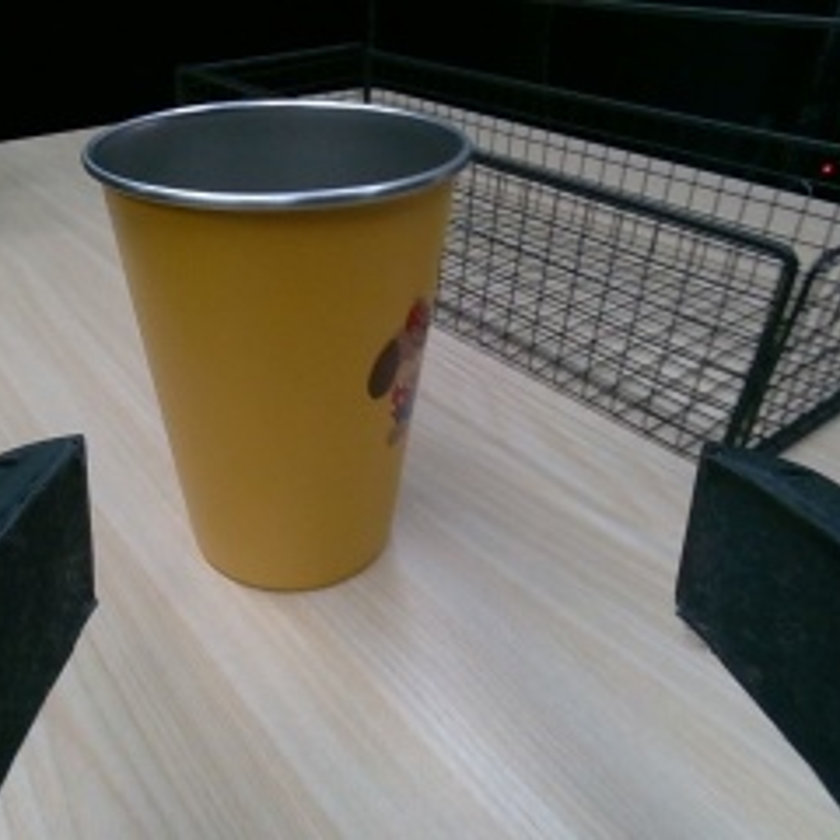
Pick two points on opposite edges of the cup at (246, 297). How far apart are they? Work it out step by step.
Real size ~ 12.1 cm
Edges: (196, 538), (288, 103)
Size in pixels = sqrt((288 - 196)**2 + (538 - 103)**2) = 445 px
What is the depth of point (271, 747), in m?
0.169
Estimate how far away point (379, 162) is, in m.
0.198
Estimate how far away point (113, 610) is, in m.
0.203
